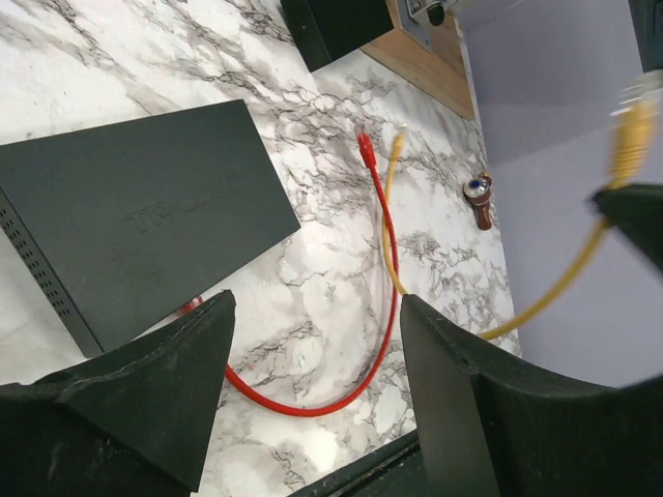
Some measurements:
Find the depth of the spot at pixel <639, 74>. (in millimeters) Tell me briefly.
Estimated at 700 mm.

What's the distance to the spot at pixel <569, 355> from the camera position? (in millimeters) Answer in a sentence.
Its depth is about 740 mm.

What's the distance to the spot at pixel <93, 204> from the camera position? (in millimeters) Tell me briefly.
About 189 mm.

